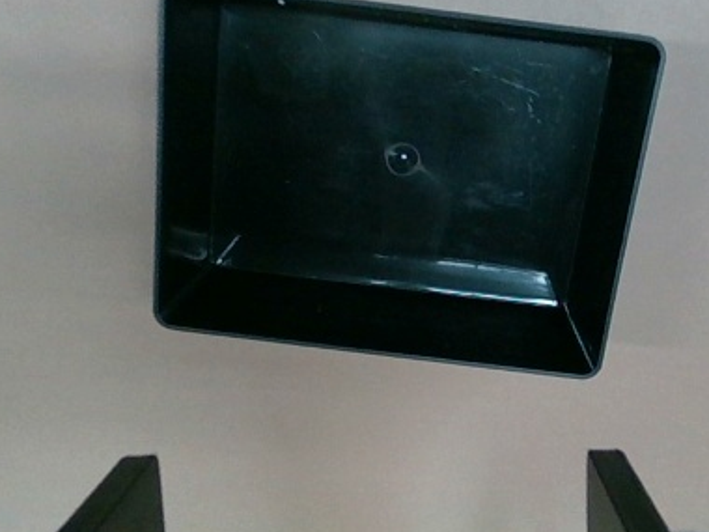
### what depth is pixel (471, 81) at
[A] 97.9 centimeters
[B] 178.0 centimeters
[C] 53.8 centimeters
C

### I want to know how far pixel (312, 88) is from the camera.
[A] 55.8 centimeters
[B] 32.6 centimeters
A

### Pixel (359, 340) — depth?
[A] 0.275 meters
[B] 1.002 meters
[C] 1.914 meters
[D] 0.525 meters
D

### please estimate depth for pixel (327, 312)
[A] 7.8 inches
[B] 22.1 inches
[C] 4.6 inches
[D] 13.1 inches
B

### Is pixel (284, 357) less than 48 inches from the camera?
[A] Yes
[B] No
A

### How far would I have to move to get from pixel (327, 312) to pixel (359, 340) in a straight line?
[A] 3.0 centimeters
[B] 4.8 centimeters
B

